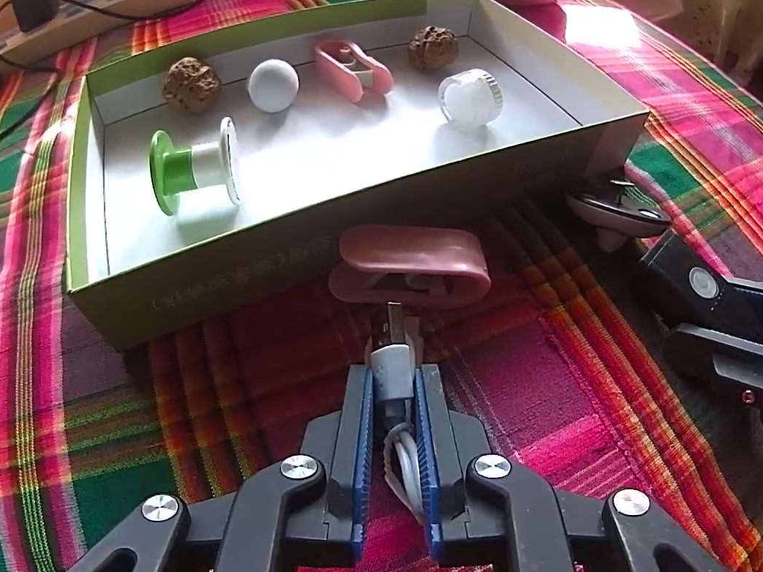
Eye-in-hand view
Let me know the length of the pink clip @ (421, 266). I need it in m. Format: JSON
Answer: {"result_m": 0.044}
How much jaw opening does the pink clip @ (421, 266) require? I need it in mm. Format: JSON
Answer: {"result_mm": 25}
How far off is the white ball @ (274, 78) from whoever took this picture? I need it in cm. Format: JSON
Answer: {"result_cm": 19.6}
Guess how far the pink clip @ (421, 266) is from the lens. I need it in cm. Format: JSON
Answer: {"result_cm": 13.1}
